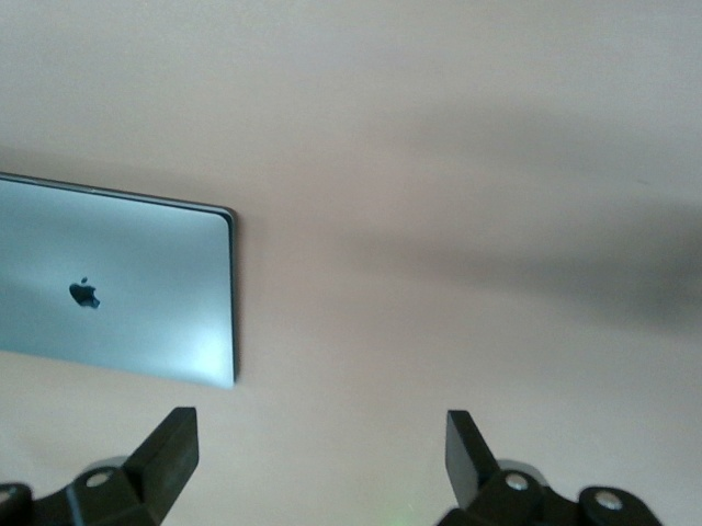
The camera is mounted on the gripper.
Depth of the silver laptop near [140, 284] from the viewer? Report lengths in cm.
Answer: It's roughly 41.3 cm from the lens.
